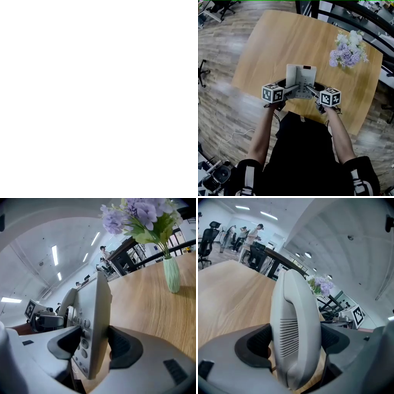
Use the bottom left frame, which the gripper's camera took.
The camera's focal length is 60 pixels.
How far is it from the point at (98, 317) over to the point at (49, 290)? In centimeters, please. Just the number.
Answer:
571.5
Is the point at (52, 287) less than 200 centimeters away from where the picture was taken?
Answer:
no
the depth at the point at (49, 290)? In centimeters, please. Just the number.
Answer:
398.1
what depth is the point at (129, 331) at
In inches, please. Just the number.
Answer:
2.5
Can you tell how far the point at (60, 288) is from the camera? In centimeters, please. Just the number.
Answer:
451.7
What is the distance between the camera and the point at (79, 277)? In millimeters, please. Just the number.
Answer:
5197
